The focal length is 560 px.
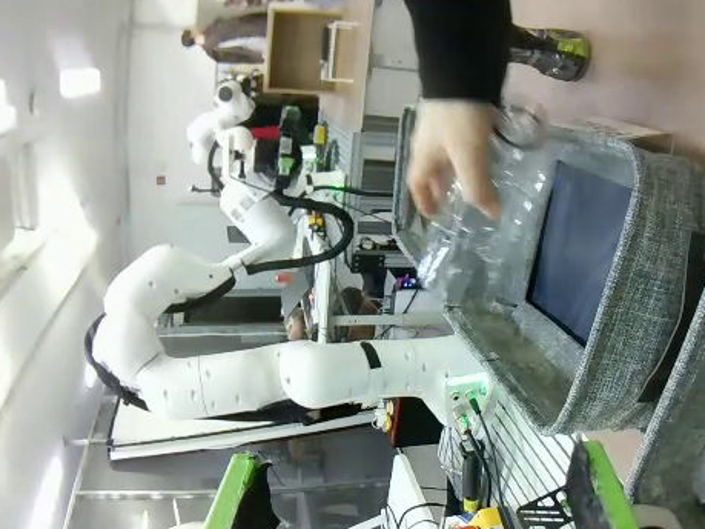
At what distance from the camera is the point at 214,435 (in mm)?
3935

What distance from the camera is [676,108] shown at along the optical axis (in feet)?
1.28

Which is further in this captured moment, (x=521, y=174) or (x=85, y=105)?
(x=85, y=105)

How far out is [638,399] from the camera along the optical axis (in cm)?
35.9

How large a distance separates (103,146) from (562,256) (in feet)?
14.75

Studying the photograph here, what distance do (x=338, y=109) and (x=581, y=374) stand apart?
227.6 centimetres

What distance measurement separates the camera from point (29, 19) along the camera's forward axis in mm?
2740

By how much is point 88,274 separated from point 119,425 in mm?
1218

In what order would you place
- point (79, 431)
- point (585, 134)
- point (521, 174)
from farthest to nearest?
1. point (79, 431)
2. point (521, 174)
3. point (585, 134)

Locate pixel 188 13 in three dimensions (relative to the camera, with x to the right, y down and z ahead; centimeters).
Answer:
(-153.3, -230.8, 463.1)

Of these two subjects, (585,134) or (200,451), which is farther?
(200,451)

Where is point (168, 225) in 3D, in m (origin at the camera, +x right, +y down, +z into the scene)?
(-1.720, -0.381, 5.014)

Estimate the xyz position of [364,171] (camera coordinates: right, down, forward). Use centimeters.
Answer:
(5.2, -42.2, 250.9)

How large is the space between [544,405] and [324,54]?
2259mm

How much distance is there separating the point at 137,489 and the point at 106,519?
0.34 m

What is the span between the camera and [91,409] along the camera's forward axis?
4.06 meters

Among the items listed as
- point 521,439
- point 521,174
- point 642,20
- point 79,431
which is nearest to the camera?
point 642,20

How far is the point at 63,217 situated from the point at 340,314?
2194mm

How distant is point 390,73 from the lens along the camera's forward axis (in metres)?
2.94

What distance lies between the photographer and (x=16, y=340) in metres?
2.80

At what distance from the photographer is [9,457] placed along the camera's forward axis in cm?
265.3

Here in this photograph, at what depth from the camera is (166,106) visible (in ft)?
15.69
